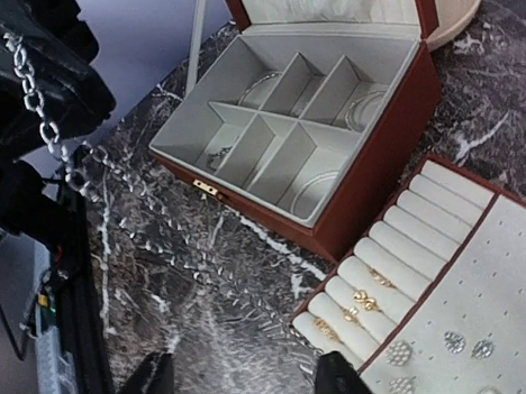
How much distance separates the camera from the jewelry case at (x=300, y=128)? (in inches)
Answer: 12.6 in
gripper to the jewelry case at (x=300, y=128): go left or go right?
Answer: right
Does the hand's line of travel pass the gold latch at a distance of 1.3 in or less? (yes/no)
Answer: no
How far to go forward till I'm level with the gold latch? (in inches)
Answer: 8.6 in
